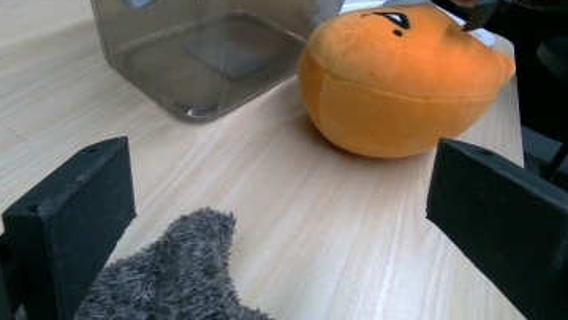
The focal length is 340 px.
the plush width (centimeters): 12.0
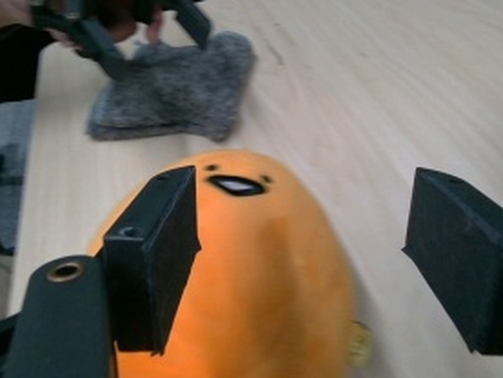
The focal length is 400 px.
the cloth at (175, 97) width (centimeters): 12.8
